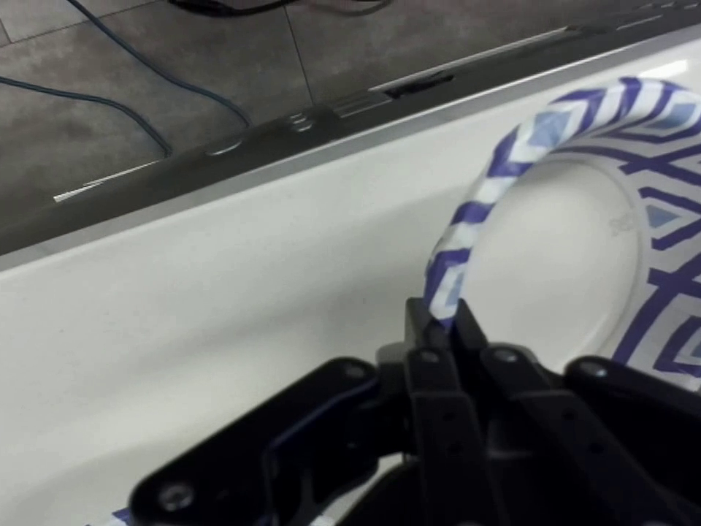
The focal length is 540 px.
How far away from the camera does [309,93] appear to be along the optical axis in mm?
1004

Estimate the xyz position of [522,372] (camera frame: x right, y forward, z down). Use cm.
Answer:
(3.9, 12.1, 2.5)

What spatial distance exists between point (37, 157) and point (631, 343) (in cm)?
102.0

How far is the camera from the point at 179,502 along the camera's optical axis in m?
0.08

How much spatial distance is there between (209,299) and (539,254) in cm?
13.3

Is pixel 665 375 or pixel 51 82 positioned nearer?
pixel 665 375

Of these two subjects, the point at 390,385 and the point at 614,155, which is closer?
the point at 390,385

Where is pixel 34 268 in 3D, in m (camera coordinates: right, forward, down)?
(-0.111, 0.187, 0.002)

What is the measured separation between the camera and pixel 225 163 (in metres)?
0.25

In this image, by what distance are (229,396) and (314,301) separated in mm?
52

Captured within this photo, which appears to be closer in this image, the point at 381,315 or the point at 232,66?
the point at 381,315

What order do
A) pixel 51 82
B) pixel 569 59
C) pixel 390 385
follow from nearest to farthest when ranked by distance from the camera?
pixel 390 385 → pixel 569 59 → pixel 51 82

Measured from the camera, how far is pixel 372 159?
200mm

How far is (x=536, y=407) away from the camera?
0.10 metres

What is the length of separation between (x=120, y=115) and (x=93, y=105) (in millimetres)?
48

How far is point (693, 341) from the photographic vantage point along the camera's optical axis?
203mm

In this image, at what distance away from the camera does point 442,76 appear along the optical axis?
29.5cm

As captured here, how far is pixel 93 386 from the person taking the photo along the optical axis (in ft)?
0.67

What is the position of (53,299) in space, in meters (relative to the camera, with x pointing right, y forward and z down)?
(-0.107, 0.191, 0.013)

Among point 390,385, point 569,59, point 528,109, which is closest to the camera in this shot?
point 390,385

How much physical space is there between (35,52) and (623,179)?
39.35 inches

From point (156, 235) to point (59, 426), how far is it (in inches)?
3.34

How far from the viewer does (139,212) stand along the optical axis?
0.685 ft
